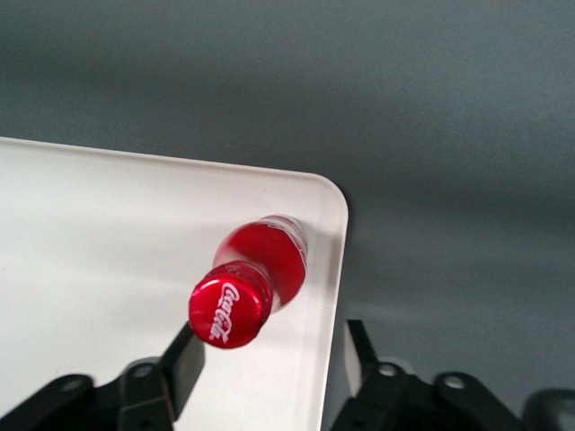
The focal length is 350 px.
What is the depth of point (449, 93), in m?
0.294
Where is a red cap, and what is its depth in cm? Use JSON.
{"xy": [230, 301], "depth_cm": 12.0}
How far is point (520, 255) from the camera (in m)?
0.299
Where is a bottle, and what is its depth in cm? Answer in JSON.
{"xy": [256, 276], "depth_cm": 12.8}
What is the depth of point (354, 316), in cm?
30.6
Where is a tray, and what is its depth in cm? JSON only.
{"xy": [110, 233], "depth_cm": 30.8}
